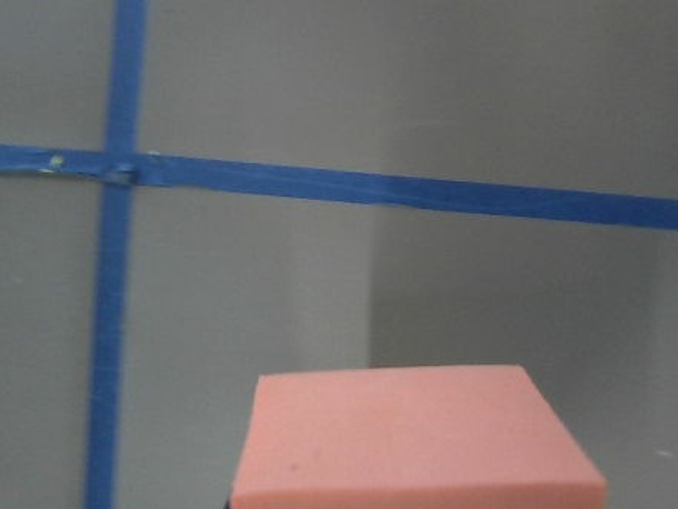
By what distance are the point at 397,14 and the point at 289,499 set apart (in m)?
0.160

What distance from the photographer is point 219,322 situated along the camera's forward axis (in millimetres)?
232

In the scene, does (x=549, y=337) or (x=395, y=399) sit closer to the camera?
(x=395, y=399)

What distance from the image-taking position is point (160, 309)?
9.10 inches

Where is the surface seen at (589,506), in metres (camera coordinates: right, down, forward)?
(0.041, 0.042, 0.118)

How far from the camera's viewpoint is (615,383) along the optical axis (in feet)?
0.767

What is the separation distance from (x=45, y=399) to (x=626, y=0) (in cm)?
22.6

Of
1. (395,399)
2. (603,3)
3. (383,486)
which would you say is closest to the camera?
(383,486)

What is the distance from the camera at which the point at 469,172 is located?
0.749ft

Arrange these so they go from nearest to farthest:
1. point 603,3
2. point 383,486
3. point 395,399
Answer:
point 383,486
point 395,399
point 603,3

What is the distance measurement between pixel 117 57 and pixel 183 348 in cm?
9.5

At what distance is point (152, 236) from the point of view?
22.9cm

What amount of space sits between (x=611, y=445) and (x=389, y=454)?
13.8 cm

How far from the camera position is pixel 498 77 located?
0.226 m

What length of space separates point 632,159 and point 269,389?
0.470ft

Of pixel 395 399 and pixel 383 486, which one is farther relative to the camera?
pixel 395 399

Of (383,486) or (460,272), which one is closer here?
(383,486)

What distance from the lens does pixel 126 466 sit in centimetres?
23.5

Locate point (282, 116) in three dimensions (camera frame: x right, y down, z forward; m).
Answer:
(-0.018, -0.044, 0.226)

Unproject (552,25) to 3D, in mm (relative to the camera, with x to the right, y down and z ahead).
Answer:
(68, -73, 225)

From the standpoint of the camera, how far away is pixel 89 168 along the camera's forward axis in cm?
22.7

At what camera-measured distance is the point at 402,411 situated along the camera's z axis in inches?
5.68

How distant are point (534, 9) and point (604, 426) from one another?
13.7 centimetres
